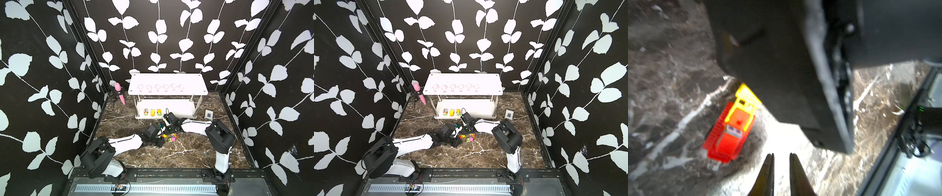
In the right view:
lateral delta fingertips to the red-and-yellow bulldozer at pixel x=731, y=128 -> 4.1cm left
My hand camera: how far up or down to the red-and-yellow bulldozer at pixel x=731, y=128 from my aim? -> 2.5cm up
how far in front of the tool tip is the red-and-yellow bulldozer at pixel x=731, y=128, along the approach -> 0.6cm
